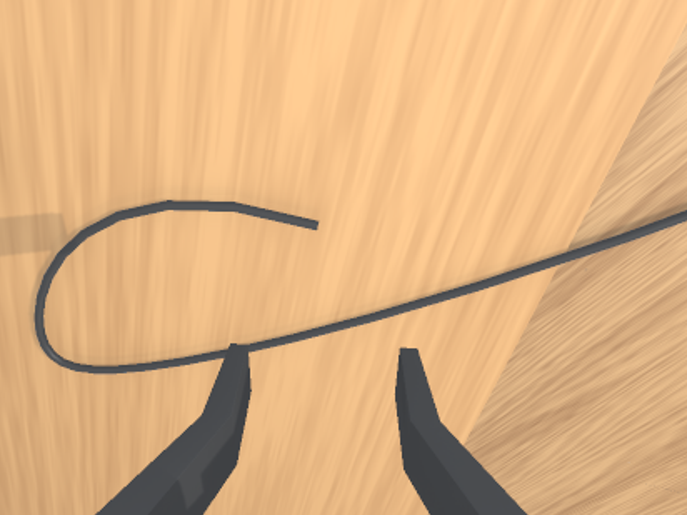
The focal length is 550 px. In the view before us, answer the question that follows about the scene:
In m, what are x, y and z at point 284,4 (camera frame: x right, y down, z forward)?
(-0.021, -0.089, 0.198)

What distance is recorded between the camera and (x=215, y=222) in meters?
0.243

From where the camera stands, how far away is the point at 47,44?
8.15 inches

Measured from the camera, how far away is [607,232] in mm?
240

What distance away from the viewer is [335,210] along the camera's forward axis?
238 mm

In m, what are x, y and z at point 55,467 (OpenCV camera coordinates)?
(-0.180, 0.131, 0.336)

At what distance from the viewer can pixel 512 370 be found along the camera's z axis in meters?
0.282

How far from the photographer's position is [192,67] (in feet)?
0.688

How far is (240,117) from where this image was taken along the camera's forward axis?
219 mm

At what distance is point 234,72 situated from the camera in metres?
0.210

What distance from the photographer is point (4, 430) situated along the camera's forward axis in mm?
320
